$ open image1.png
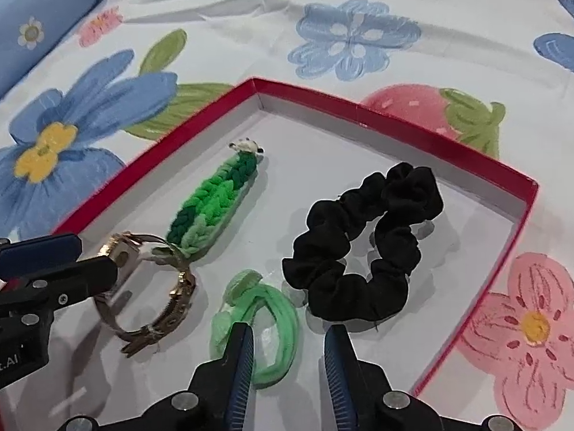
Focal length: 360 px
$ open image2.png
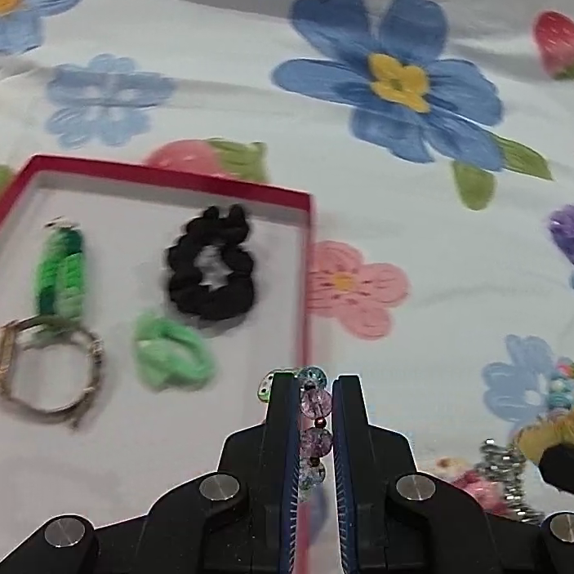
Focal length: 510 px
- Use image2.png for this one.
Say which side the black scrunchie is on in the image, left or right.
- left
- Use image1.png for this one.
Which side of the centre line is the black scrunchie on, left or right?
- right
